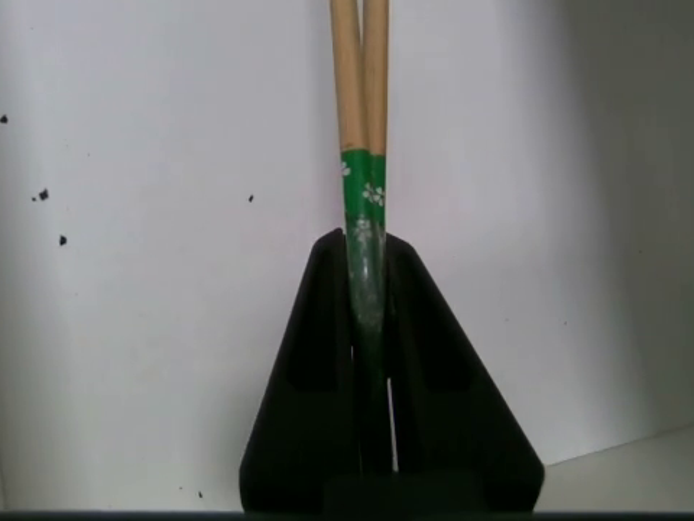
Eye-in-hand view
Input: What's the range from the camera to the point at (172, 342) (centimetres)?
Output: 18.7 centimetres
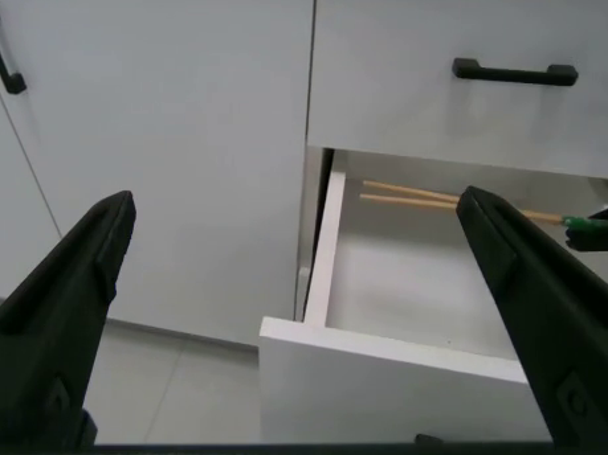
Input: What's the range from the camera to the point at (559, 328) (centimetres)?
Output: 9.3 centimetres
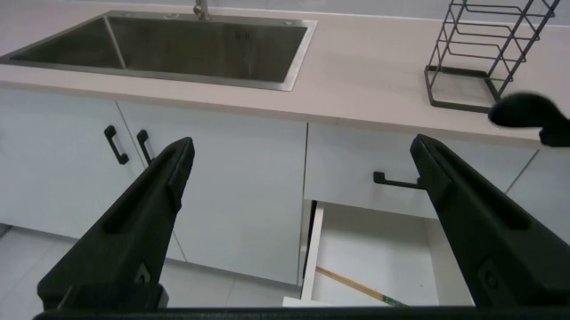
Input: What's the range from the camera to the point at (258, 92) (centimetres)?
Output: 54.6 centimetres
